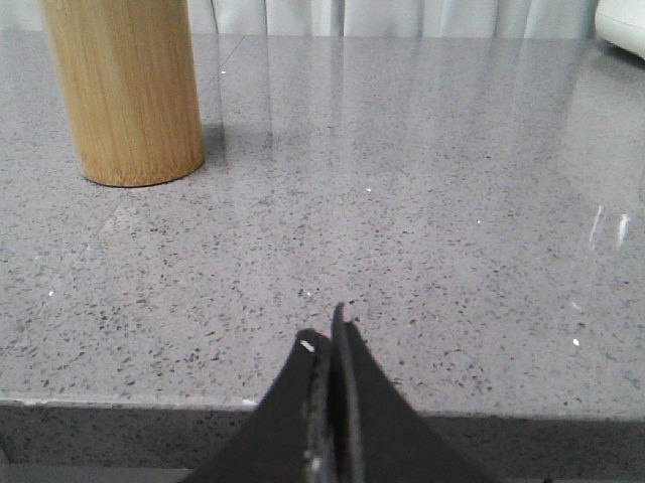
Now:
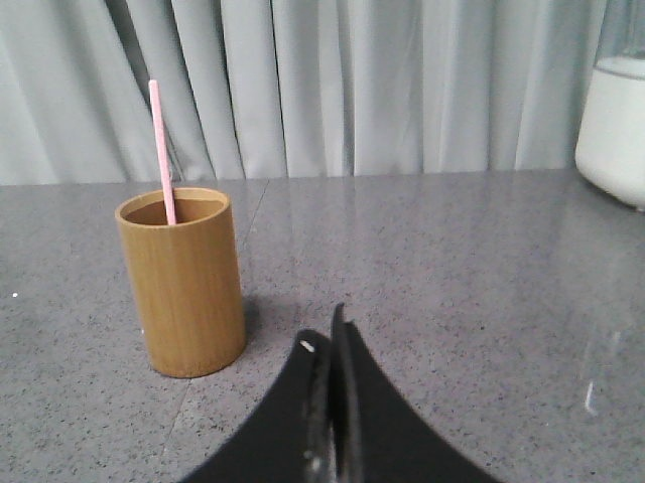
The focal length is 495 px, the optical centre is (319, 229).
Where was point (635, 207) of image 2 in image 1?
out of view
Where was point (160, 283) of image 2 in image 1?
[83, 43]
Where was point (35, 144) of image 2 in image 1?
out of view
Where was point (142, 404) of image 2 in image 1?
[65, 207]
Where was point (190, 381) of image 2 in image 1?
[130, 190]
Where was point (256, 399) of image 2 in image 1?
[210, 208]
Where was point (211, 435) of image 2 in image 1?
[148, 237]
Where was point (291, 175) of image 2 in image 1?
[271, 33]
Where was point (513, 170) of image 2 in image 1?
[522, 38]
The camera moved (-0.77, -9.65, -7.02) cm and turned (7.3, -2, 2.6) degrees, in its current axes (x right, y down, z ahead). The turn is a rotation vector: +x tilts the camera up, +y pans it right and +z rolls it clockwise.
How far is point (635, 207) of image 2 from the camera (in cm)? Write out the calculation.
Match in image 1: out of view, so can't triangulate
Depth ≈ 62.9 cm
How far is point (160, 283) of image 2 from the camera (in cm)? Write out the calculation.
Match in image 1: (83, 43)
Lens distortion: small
Corrected for the turn = (83, 43) rotated by (-7.3, 2, -2.6) degrees = (106, 124)
Parallax in y = 124 − 283 = -159 px
Pixels from centre = 124 − 229 = -105 px
Depth = (focal length × move down − pixels from centre × move ahead) ÷ parallax = (495 × (-9.65) − (-105) × (-7.02)) ÷ (-159) = (-4776.75 − 737.1) ÷ (-159) = -5513.85 ÷ (-159) = 34.7 cm
